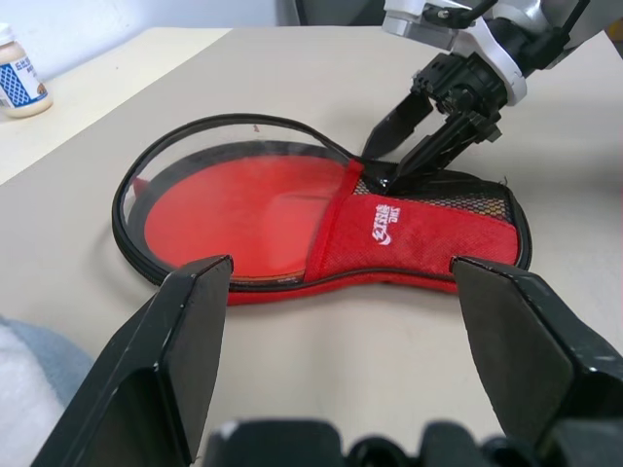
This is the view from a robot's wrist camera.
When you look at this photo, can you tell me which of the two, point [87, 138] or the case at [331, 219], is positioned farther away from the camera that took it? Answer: Looks like point [87, 138].
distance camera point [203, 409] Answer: I'd say 7.4 centimetres.
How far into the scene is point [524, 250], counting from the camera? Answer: Looks like 22.7 centimetres.
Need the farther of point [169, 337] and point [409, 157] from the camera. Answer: That would be point [409, 157].
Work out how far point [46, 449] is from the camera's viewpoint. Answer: Roughly 5.1 centimetres from the viewpoint.
